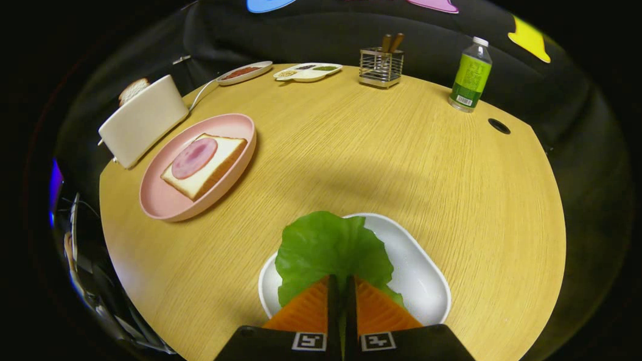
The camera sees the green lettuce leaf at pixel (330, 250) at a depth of 14.4 cm.
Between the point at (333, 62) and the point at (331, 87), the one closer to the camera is the point at (331, 87).
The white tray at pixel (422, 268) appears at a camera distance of 14.5 cm.
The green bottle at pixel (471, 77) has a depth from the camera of 23.9 cm.
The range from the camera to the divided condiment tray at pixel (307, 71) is 45.8 cm.
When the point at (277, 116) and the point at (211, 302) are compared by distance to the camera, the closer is the point at (211, 302).
